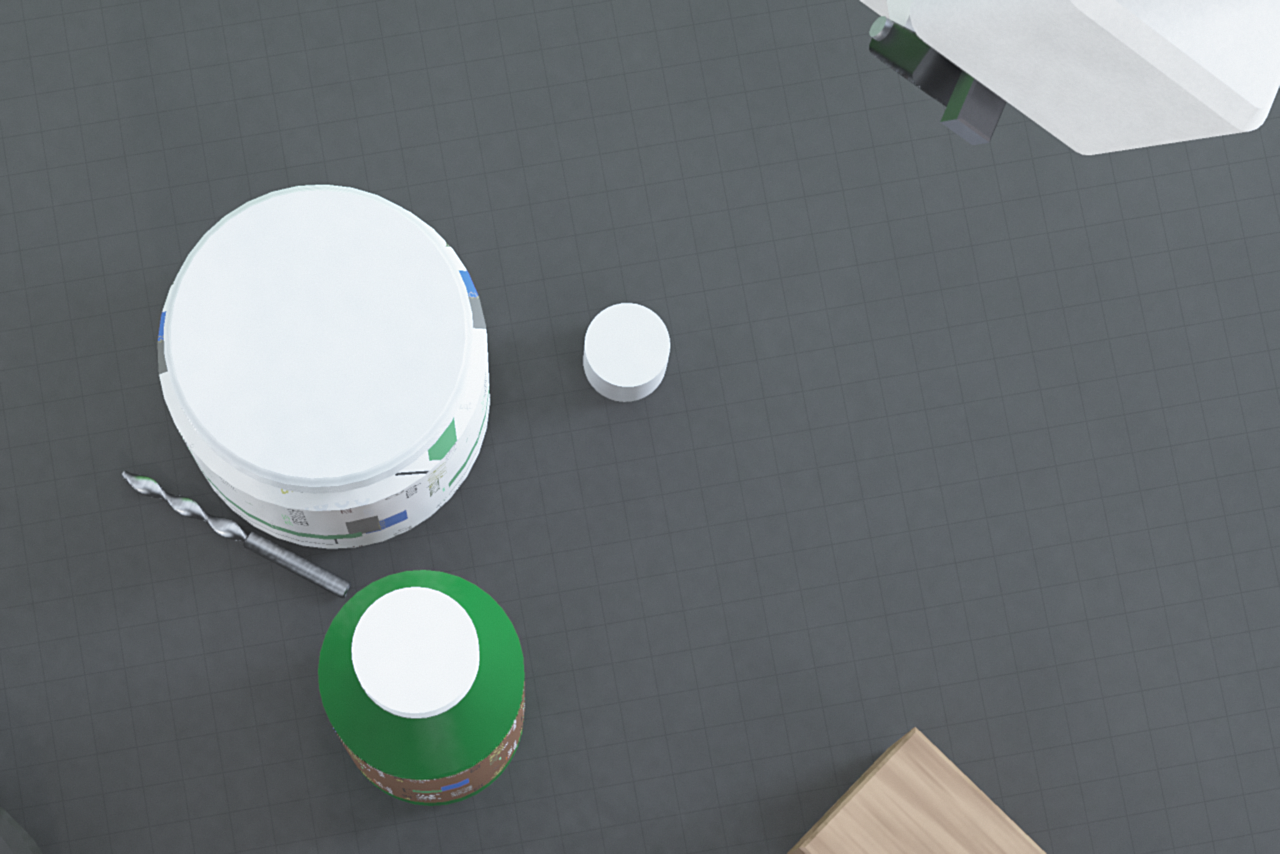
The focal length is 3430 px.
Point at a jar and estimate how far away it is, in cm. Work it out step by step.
Position in the image: (326, 365)
Edges: (160, 375), (487, 358)
Size in pixels = √((487 - 160)² + (375 - 358)²) = 327 px
Real size ≈ 8.7 cm
Depth = focal length × real size / size in pixels = 3430 × 8.7 / 327 = 91.3 cm
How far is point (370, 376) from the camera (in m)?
0.89
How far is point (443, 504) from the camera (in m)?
0.99
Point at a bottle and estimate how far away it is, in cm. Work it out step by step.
Position in the image: (424, 686)
Edges: (319, 688), (524, 688)
Size in pixels = 524 - 319 = 205 px
Real size ≈ 5.1 cm
Depth = focal length × real size / size in pixels = 3430 × 5.1 / 205 = 85.3 cm
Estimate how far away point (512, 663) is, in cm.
85.7
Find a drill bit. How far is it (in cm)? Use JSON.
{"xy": [249, 539], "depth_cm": 97.7}
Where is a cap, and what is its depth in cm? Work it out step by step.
Position in the image: (626, 352)
Edges: (618, 400), (634, 304)
Size in pixels = √((634 - 618)² + (400 - 304)²) = 97 px
Real size ≈ 2.9 cm
Depth = focal length × real size / size in pixels = 3430 × 2.9 / 97 = 102.5 cm
